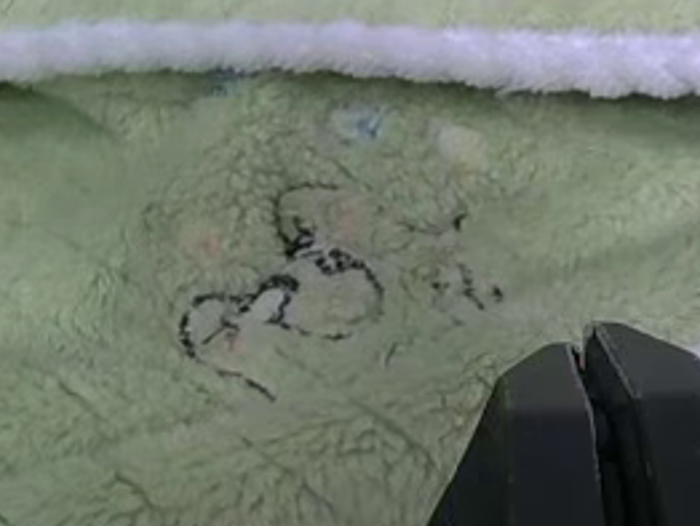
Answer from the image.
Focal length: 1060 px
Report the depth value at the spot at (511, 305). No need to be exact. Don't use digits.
fifteen centimetres
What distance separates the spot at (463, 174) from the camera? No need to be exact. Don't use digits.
seventeen centimetres
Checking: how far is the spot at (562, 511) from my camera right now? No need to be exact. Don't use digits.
seven centimetres
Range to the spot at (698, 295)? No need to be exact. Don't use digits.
fourteen centimetres
